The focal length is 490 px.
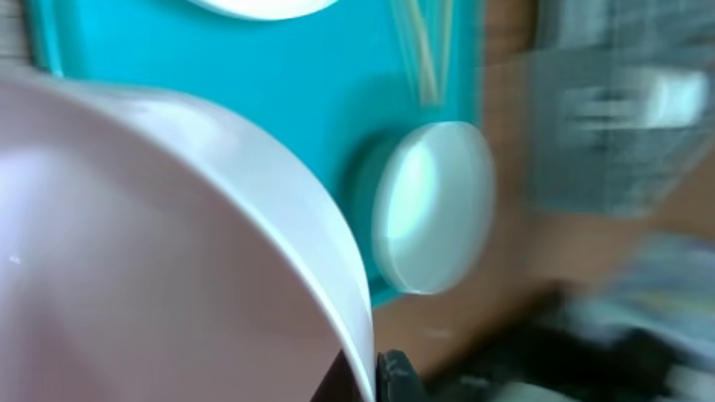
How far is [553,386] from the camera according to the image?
1.585ft

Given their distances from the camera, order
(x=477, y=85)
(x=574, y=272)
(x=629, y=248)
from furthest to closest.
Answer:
(x=629, y=248), (x=574, y=272), (x=477, y=85)

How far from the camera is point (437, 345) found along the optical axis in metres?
0.448

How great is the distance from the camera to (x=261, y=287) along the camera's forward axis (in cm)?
12.3

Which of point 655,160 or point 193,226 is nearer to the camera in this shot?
point 193,226

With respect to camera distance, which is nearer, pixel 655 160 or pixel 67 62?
pixel 67 62

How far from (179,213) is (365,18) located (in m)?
0.235

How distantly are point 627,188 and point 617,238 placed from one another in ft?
1.110

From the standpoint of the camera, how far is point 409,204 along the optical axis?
377 millimetres

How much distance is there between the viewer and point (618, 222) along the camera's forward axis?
2.433 feet

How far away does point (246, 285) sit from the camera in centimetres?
12.5

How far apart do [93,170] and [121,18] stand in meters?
0.132

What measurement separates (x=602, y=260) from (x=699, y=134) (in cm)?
21.6

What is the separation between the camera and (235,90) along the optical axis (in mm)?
264

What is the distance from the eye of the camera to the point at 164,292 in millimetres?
133

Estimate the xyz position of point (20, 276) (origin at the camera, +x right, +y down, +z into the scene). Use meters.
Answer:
(-0.087, 0.020, 0.129)

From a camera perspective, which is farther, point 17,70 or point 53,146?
point 17,70

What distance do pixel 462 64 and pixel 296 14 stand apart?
0.169 m

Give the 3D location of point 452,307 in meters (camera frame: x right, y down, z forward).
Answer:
(0.088, 0.098, 0.456)

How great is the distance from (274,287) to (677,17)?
629mm

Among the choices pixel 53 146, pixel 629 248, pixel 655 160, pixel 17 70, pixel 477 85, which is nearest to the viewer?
pixel 53 146

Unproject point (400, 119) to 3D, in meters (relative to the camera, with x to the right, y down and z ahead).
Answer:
(0.032, -0.060, 0.358)

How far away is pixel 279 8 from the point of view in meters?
0.265
